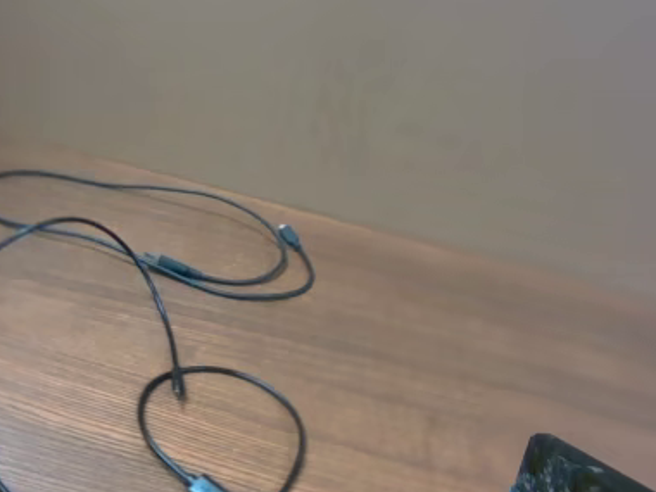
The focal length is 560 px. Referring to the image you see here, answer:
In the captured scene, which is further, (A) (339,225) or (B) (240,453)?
(A) (339,225)

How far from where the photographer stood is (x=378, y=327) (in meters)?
0.464

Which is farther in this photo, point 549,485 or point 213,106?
point 213,106

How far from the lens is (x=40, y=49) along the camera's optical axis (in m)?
0.576

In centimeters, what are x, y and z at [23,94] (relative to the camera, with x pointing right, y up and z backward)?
(-34.4, 17.2, -59.9)

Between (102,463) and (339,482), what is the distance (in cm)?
12.9

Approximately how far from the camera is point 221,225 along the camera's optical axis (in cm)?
54.9

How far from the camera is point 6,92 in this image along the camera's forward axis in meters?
0.599

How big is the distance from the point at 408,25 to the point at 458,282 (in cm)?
25.3

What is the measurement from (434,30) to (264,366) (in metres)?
0.360

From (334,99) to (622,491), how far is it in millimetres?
538

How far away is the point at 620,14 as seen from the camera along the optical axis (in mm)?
532

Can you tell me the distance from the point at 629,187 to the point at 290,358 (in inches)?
16.04

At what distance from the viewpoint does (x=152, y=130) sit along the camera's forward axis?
0.608 m

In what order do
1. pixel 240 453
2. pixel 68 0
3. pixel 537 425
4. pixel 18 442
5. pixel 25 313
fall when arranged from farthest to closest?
pixel 68 0
pixel 537 425
pixel 25 313
pixel 240 453
pixel 18 442

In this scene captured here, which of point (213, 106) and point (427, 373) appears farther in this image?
point (213, 106)

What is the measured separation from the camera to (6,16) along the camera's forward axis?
563 mm

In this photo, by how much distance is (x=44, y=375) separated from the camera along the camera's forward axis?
31.5 cm

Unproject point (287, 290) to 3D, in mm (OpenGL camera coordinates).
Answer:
(-36, -38, -474)

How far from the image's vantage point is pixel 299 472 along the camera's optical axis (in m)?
0.309

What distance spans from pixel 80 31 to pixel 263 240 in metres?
0.296

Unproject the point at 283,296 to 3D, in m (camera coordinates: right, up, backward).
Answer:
(-0.038, -0.042, -0.465)

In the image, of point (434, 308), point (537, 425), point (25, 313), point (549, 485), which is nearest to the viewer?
point (549, 485)
